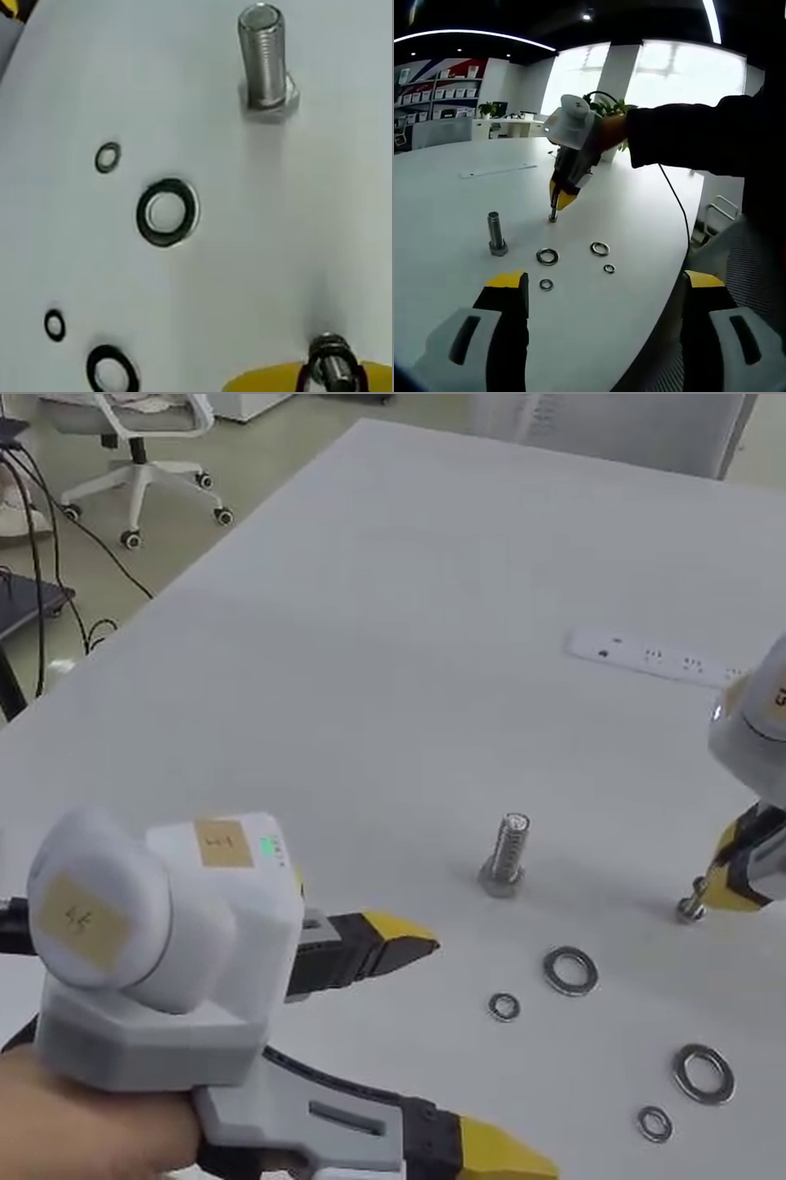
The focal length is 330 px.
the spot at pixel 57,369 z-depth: 0.171 m.
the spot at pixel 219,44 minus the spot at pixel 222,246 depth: 0.037 m.
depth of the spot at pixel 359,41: 0.173 m.
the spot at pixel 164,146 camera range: 0.185 m.
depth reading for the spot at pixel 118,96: 0.207 m.
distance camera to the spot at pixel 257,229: 0.158 m.
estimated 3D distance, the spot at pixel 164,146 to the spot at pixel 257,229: 0.069 m.
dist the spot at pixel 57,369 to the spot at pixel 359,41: 0.269 m.
